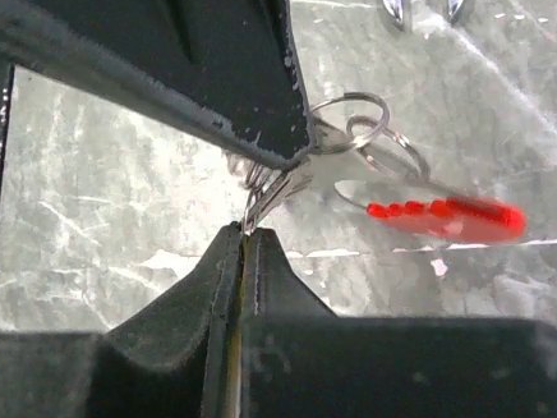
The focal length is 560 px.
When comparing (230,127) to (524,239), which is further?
(524,239)

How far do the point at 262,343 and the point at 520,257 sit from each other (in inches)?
9.28

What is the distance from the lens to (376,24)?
28.3 centimetres

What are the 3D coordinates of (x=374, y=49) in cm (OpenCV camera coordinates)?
(4.9, -8.2, 28.1)

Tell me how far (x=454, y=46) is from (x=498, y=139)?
0.171ft

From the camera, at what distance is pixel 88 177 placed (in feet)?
1.050

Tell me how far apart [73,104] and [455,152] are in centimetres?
22.4

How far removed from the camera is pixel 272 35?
0.357ft

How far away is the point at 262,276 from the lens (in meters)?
0.105

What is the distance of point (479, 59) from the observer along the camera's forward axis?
0.264 m

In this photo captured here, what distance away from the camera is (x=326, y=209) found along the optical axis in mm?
274

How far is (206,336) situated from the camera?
0.259ft

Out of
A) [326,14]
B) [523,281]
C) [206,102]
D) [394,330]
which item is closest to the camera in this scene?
[394,330]

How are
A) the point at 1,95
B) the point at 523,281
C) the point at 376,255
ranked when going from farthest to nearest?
the point at 1,95 > the point at 376,255 > the point at 523,281

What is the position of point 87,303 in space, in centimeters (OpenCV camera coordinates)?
(-10.5, 5.1, 30.5)

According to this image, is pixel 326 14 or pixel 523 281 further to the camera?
pixel 326 14

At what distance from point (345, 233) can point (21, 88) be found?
23.1 centimetres

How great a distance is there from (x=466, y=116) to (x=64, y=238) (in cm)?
22.7

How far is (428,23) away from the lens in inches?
10.80

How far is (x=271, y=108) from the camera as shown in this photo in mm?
112

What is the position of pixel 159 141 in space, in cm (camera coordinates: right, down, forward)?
(-6.7, -3.8, 31.0)

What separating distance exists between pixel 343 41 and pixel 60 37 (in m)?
0.229

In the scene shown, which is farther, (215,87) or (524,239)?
(524,239)
